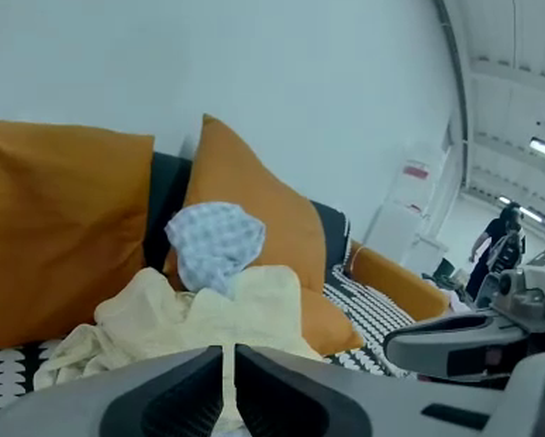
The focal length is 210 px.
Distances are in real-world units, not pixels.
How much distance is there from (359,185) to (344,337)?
0.989m

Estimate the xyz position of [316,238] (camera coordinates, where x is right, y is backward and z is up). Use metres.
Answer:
(0.120, -0.593, -0.055)

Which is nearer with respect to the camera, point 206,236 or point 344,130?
point 206,236

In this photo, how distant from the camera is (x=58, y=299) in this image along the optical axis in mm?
175

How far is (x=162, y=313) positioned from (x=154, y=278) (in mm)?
64

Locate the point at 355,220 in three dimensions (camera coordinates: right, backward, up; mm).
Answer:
(514, -1329, -8)

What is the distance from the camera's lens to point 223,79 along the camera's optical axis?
0.529 m

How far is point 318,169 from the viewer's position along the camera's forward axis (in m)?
0.929

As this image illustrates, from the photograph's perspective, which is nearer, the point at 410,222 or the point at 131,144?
the point at 131,144

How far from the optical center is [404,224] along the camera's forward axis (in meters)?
1.378

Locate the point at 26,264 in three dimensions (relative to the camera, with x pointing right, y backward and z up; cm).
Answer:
(-29.2, -14.5, -4.9)

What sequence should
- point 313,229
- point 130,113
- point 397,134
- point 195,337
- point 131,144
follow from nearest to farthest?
point 195,337
point 131,144
point 130,113
point 313,229
point 397,134

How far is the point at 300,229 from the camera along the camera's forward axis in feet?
1.730

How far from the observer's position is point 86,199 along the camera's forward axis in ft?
0.753

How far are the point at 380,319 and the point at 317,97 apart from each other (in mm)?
836

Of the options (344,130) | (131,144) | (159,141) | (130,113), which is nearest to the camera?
(131,144)

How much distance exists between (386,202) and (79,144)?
65.34 inches

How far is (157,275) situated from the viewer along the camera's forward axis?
247 millimetres

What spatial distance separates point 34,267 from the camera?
0.155 m

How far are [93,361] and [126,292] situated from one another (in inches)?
3.77

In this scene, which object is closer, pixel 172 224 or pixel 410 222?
pixel 172 224

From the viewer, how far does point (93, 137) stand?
26.4cm

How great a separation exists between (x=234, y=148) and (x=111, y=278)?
0.351 meters
